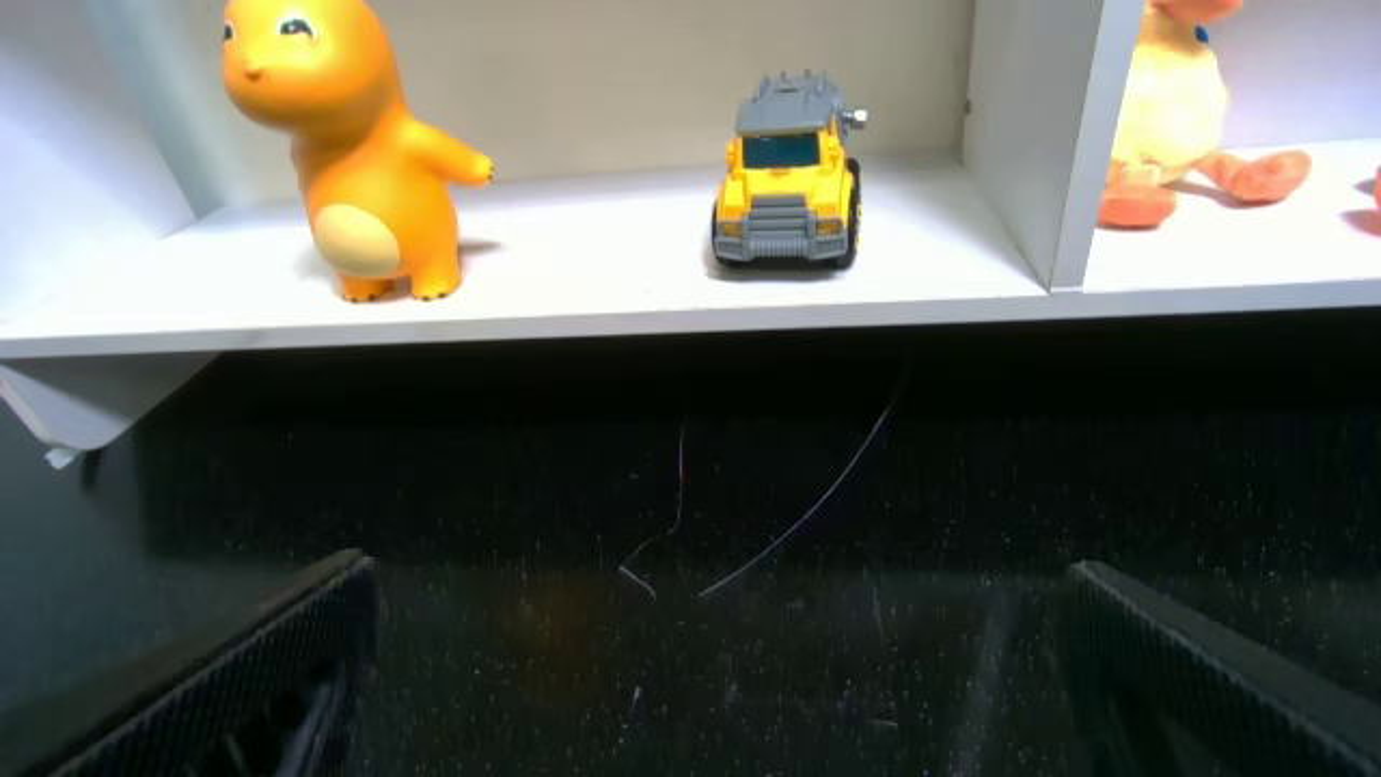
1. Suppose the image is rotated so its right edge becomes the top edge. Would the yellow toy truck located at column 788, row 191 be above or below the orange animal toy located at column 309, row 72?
above
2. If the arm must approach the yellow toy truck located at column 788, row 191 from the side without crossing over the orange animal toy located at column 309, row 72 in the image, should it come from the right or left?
right
